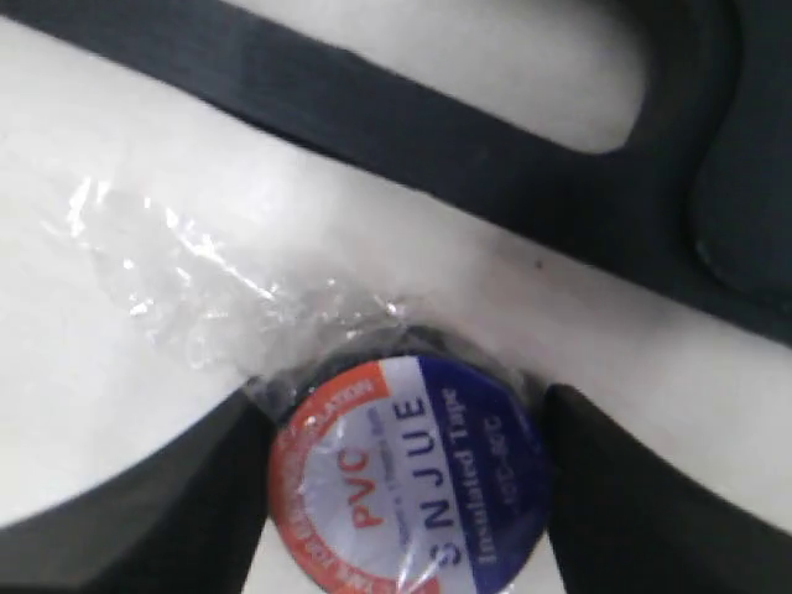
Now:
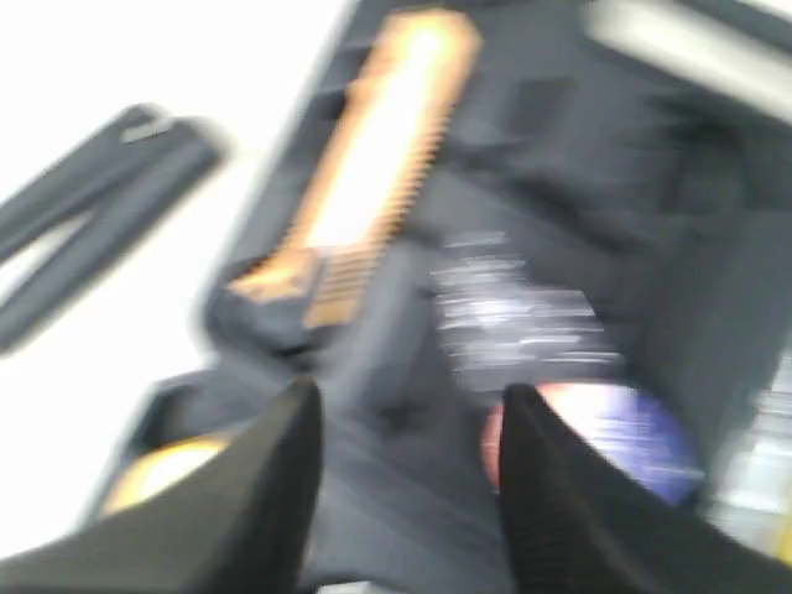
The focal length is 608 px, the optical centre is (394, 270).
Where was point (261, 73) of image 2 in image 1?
out of view
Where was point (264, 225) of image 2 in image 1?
out of view
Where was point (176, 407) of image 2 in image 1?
out of view
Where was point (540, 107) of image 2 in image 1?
out of view
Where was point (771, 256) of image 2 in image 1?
out of view
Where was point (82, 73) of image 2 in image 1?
out of view
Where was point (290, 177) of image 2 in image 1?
out of view
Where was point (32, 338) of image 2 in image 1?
out of view
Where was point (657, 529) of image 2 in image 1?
on the gripper
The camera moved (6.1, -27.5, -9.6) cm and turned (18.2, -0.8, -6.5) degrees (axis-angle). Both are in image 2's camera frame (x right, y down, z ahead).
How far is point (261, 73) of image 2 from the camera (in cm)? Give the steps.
Match in image 1: out of view, so can't triangulate
Estimated depth ~ 25.0 cm
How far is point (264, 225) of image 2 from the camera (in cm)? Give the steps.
Match in image 1: out of view, so can't triangulate
Estimated depth ~ 23.8 cm
